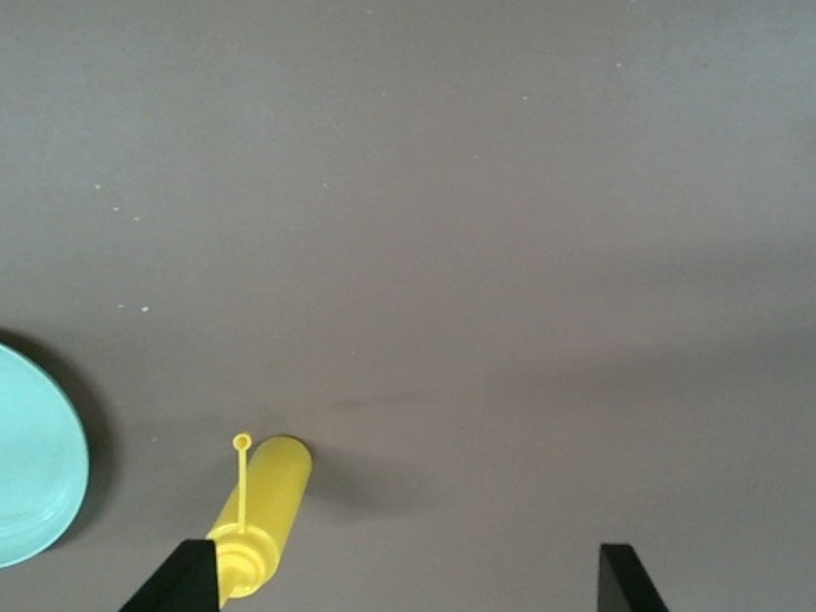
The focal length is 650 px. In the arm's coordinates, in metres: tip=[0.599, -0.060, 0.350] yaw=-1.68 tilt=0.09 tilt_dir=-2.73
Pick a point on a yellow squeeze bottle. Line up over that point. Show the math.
Yellow squeeze bottle: at (289, 465)
Where the gripper would land: (418, 310)
Offset right in the picture ≈ -0.095 m
Offset up in the picture ≈ -0.102 m
Picture right, in the arm's axes = (cos(yaw), sin(yaw)) = (cos(-1.68), sin(-1.68)) = (-0.109, -0.994)
Picture up, in the arm's axes = (-sin(yaw), cos(yaw)) = (0.994, -0.109)
Move = offset right × picture right + offset up × picture up = -0.095 × (-0.109, -0.994) + (-0.102) × (0.994, -0.109) = (-0.091, 0.106) m
Target = tip + move = (0.599, -0.060) + (-0.091, 0.106) = (0.508, 0.046) m
Distance to move = √((-0.091)² + 0.106²) = 0.140 m
Already lined up (within 0.02 m)? 0.140 ≥ 0.02, so no
